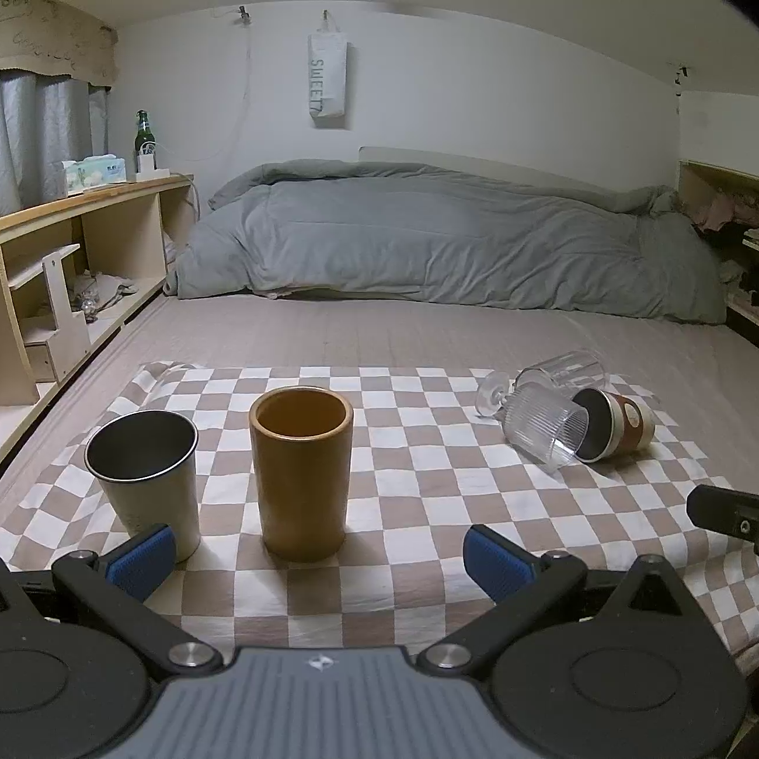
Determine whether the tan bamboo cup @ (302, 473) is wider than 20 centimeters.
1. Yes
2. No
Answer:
2
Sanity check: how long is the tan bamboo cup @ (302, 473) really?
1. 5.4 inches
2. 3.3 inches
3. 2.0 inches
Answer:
1
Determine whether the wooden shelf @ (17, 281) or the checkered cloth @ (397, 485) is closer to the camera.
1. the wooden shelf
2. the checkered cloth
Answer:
2
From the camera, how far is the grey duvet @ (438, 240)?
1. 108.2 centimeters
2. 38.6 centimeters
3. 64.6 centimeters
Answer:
1
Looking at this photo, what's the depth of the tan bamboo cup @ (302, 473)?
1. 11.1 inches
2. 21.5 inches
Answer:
1
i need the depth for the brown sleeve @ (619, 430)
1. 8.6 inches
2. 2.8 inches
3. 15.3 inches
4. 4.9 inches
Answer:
3
